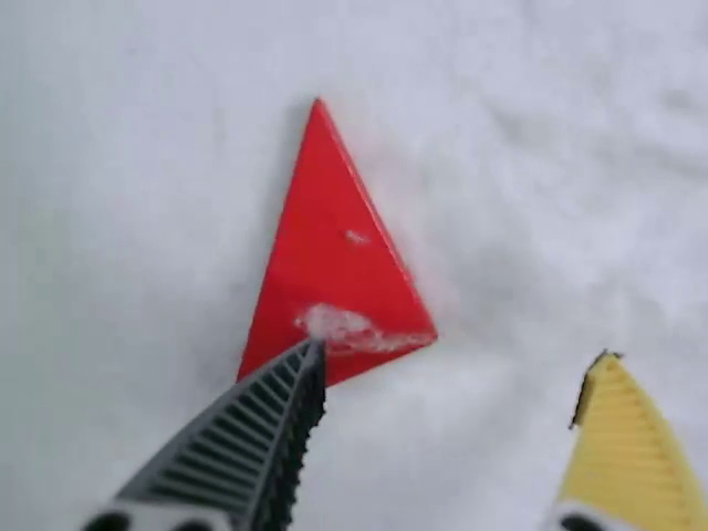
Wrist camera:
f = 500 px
The range from the camera to the point at (339, 136) is 12cm.
The distance from the point at (220, 79) to the point at (227, 506) is 9cm.
Along the camera's viewing axis, the point at (134, 271) is 14cm out.
The point at (660, 243) appears at a camera distance of 13cm.
